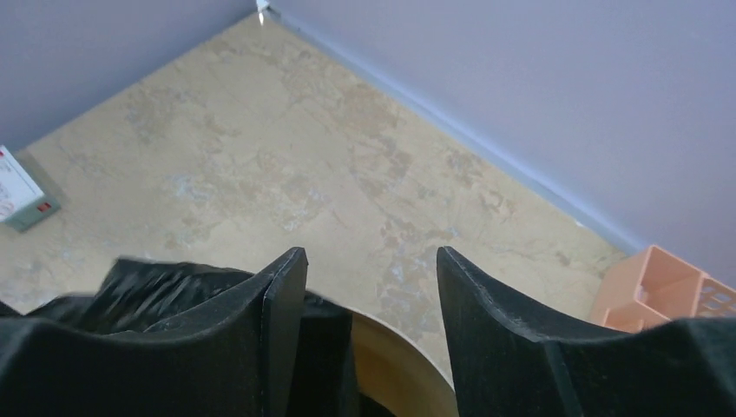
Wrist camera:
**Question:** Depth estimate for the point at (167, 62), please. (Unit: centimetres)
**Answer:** 65.3 cm.

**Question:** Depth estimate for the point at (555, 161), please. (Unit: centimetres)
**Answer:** 55.1 cm.

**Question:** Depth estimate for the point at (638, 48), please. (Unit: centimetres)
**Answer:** 38.5 cm.

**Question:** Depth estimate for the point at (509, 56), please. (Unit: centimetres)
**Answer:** 48.5 cm.

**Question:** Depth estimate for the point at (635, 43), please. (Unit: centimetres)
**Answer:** 38.4 cm.

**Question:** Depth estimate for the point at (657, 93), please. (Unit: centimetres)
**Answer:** 40.1 cm.

